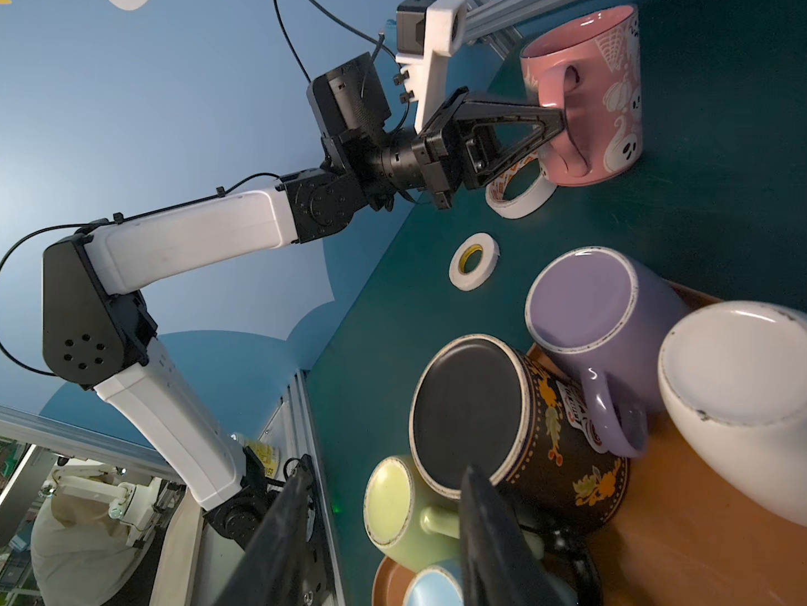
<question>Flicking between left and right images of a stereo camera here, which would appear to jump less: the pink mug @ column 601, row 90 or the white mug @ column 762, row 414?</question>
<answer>The pink mug.</answer>
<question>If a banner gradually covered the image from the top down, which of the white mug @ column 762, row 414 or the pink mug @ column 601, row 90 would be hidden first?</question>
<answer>The pink mug.</answer>
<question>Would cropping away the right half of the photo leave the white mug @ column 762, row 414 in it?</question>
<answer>No.</answer>
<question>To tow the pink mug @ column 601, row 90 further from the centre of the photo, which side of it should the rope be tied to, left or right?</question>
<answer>Right.</answer>
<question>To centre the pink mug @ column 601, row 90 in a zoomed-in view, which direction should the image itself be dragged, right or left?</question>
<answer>Left.</answer>
